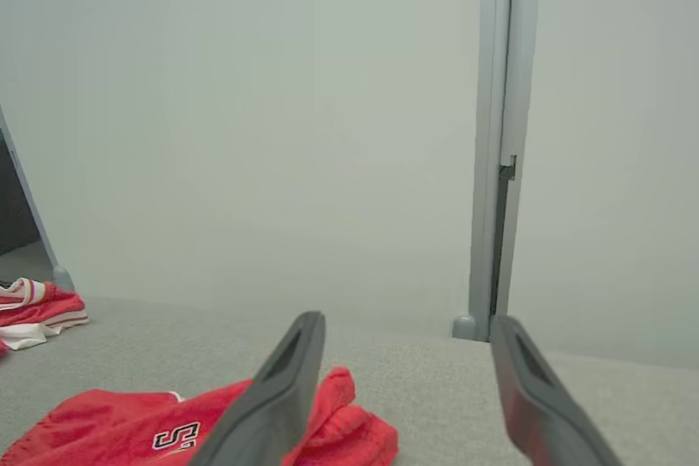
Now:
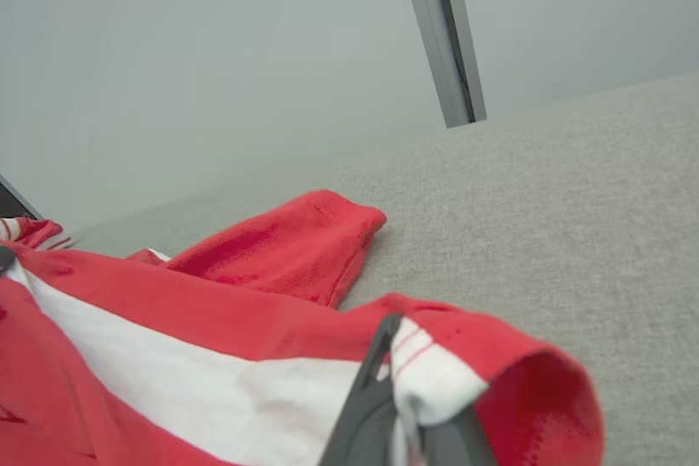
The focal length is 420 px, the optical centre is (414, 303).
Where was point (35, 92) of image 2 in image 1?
[106, 148]
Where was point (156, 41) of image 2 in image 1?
[239, 154]
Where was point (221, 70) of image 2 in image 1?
[287, 197]
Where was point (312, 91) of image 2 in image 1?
[360, 241]
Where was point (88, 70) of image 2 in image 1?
[166, 151]
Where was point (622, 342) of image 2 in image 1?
out of view
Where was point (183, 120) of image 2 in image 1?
[233, 221]
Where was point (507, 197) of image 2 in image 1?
out of view
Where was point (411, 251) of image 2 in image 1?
out of view
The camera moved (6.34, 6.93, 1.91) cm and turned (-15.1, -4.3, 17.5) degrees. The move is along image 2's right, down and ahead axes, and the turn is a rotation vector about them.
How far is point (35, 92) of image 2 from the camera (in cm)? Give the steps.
In image 1: (106, 148)
Lens distortion: too large to triangulate
Depth ≈ 71.7 cm
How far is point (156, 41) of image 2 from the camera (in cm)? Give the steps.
In image 1: (239, 154)
Lens distortion: too large to triangulate
Depth ≈ 62.2 cm
